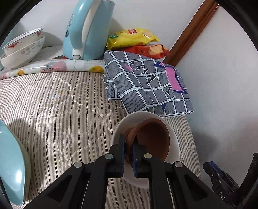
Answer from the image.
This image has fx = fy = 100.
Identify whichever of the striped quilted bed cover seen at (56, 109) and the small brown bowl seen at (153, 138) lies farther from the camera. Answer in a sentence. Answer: I'd go with the striped quilted bed cover.
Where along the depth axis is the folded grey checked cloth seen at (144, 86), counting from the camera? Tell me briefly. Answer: Roughly 22.9 cm from the viewpoint.
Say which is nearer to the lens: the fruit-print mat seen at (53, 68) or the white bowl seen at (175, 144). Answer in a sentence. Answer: The white bowl is nearer.
